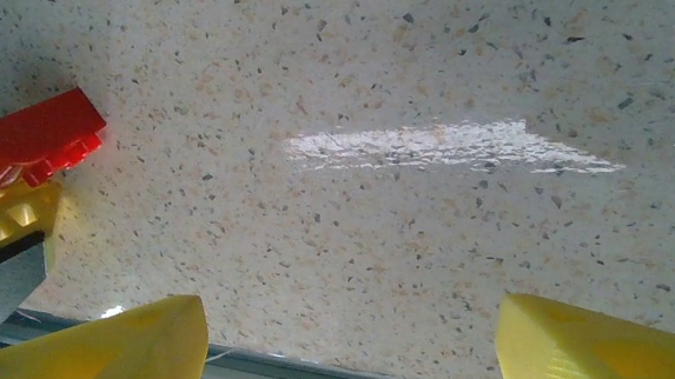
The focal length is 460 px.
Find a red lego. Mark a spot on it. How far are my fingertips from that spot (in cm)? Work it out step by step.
Where the fingertips would meet: at (350, 317), depth ≈ 9.3 cm
Red lego: at (41, 140), depth ≈ 17.0 cm
Ahead = object depth - fingertip depth = 17.0 - 9.3 = 7.7 cm
Right of the fingertips ≈ -11.4 cm
Down from the fingertips ≈ -3.7 cm
Distance = √(ahead² + right² + down²) = √(7.7² + (-11.4)² + (-3.7)²) = 14.2 cm
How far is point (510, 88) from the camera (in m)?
0.122
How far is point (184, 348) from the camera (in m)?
0.081
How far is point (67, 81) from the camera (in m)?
0.189
